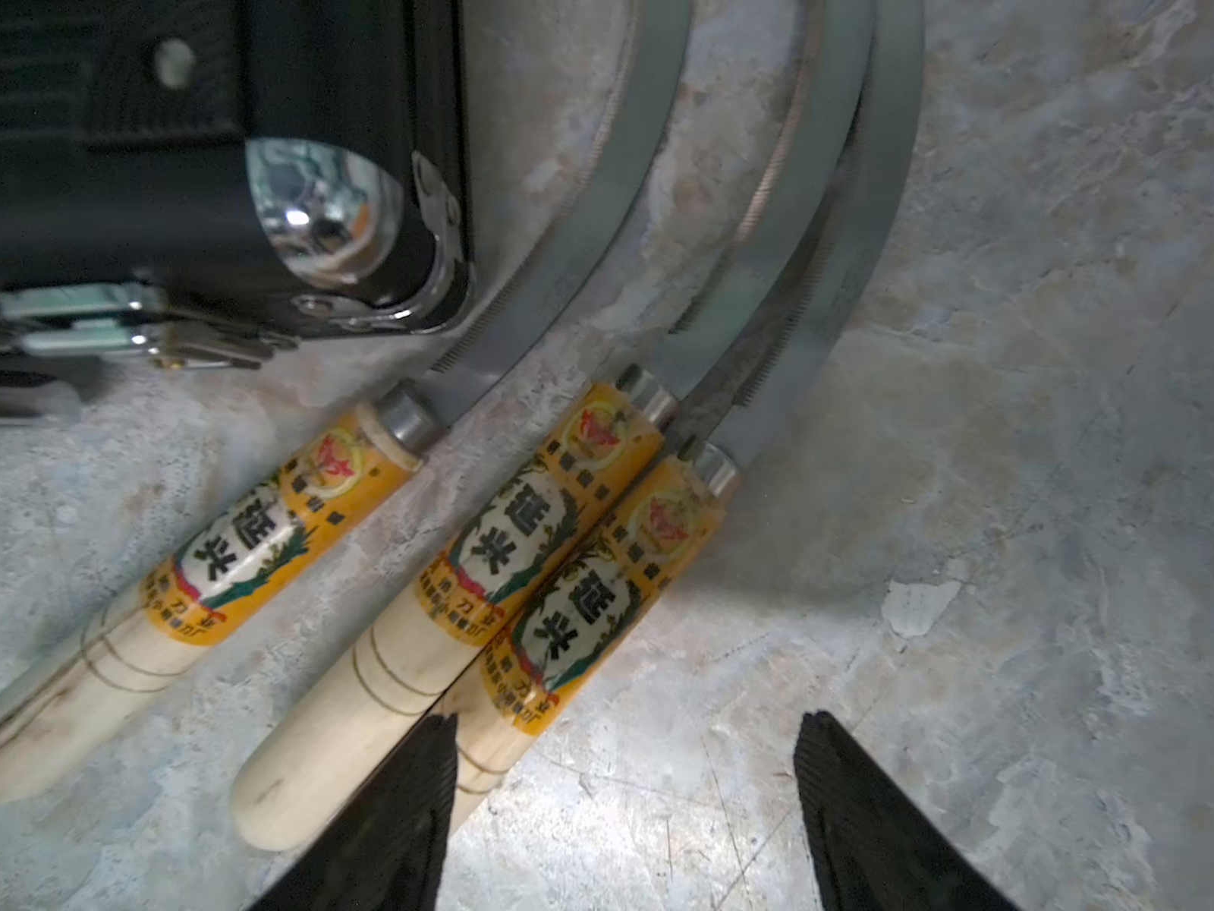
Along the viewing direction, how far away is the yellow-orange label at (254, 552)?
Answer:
0.119 meters.
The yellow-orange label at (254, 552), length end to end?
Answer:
0.063 meters, roughly.
